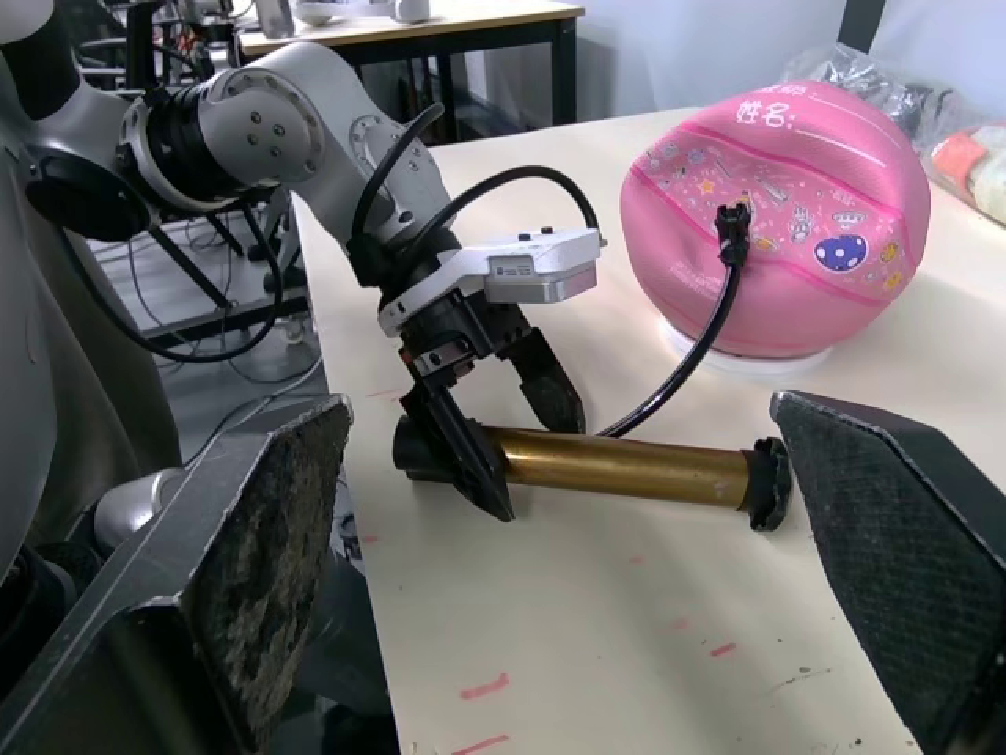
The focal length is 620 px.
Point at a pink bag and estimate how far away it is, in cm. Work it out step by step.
Position in the image: (833, 184)
Opposite edges: (720, 104), (838, 340)
Size in pixels = √((838 − 720)² + (340 − 104)²) = 264 px
Physical size ≈ 15.4 cm
Distance = focal length × physical size / size in pixels = 620 × 15.4 / 264 = 36.2 cm
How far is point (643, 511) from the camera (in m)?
0.318
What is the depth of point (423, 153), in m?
0.310
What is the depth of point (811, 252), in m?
0.328
